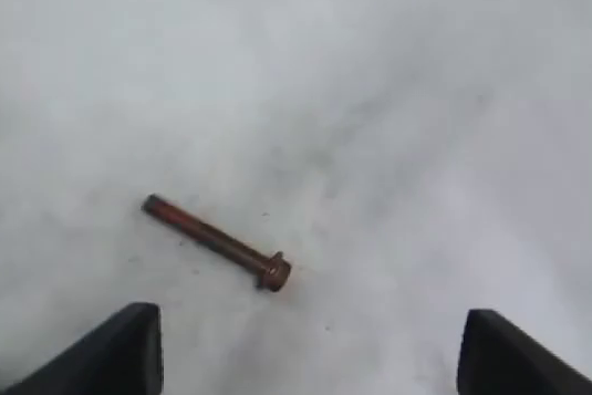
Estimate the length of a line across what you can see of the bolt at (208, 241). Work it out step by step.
Real span ≈ 6.9 cm
Edges: (149, 215), (287, 278)
Span in pixels = sqrt((287 - 149)^2 + (278 - 215)^2) = 152 px
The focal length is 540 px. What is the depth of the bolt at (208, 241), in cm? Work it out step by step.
Distance = focal length * real span / span in pixels = 540 * 6.9 / 152 = 24.5 cm
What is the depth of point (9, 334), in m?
0.210
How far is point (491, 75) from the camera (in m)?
0.385
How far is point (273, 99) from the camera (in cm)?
29.8
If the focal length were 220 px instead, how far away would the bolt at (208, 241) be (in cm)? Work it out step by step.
Distance = focal length * real span / span in pixels = 220 * 6.9 / 152 = 10.0 cm
